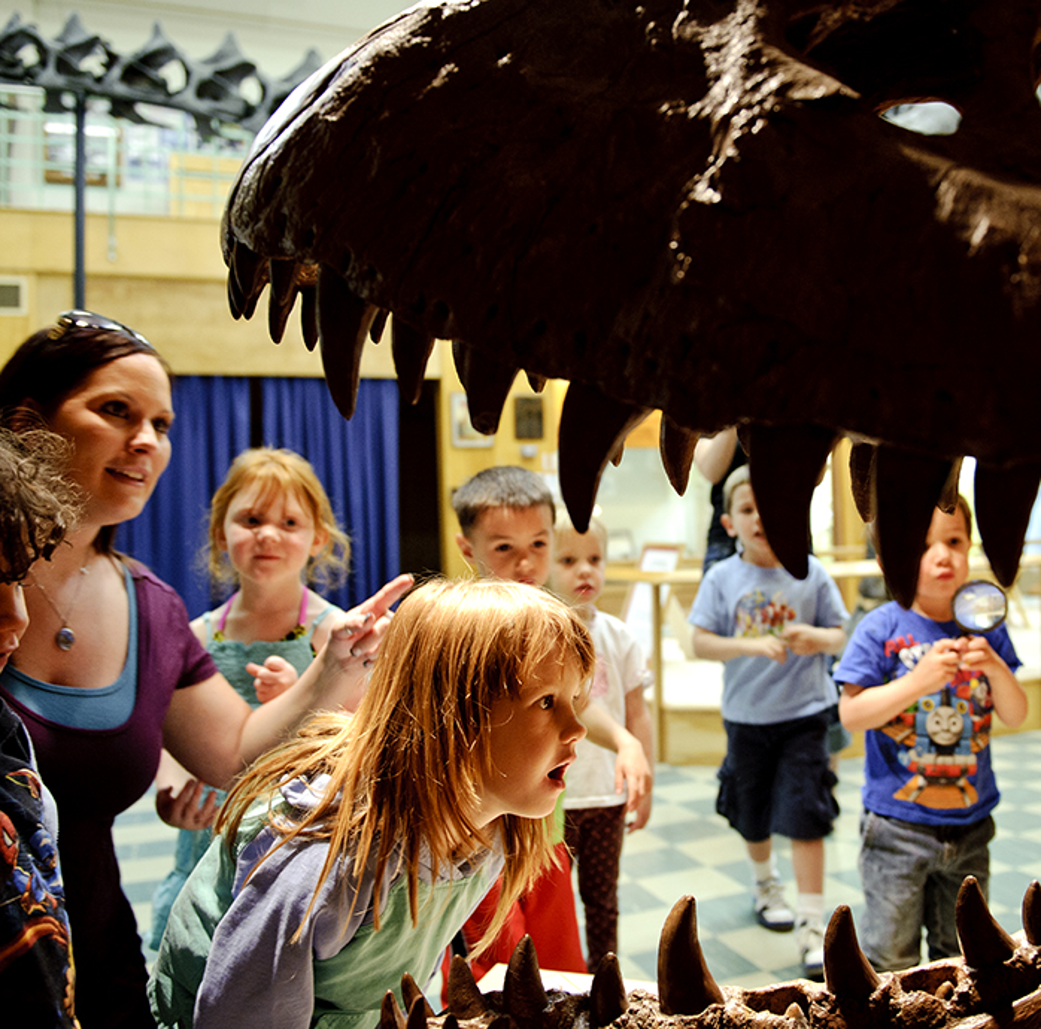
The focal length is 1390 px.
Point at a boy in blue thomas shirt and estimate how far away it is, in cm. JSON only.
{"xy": [925, 752], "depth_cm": 239.0}
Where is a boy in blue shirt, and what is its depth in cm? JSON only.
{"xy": [776, 712], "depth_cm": 294.5}
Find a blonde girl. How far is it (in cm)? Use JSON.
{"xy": [254, 618], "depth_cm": 232.5}
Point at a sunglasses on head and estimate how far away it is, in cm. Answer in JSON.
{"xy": [91, 324], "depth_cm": 176.1}
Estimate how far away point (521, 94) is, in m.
1.273
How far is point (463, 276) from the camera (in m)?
1.244
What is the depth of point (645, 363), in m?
1.209
